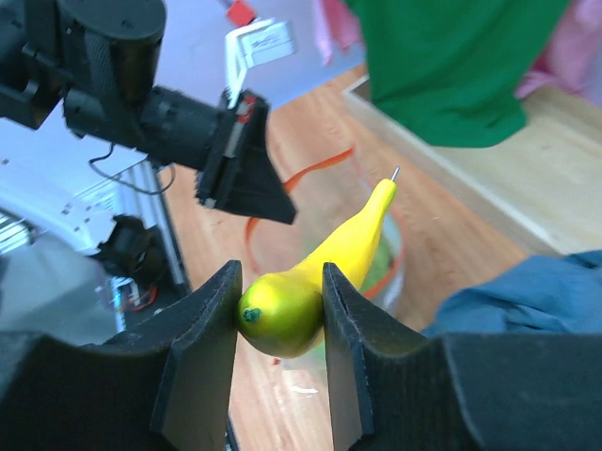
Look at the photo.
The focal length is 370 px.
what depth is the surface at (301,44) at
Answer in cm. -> 79.0cm.
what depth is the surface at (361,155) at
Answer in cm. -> 69.0cm.
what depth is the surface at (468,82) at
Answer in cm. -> 58.7cm.
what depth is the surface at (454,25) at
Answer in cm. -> 49.9cm.
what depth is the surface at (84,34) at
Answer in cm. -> 20.3cm.
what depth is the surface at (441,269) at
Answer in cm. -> 53.7cm.
